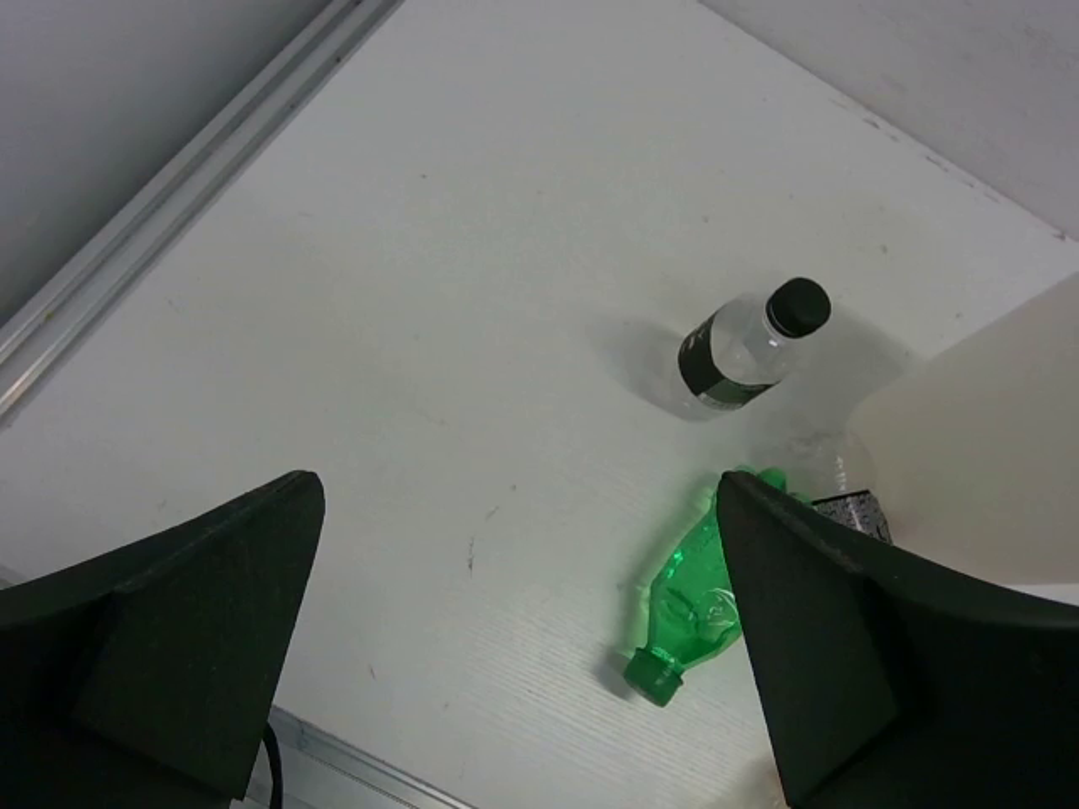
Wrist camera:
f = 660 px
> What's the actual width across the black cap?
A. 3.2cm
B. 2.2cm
A
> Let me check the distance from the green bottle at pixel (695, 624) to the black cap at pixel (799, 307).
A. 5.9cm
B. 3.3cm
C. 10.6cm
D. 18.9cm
D
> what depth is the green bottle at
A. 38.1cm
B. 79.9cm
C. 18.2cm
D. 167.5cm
A
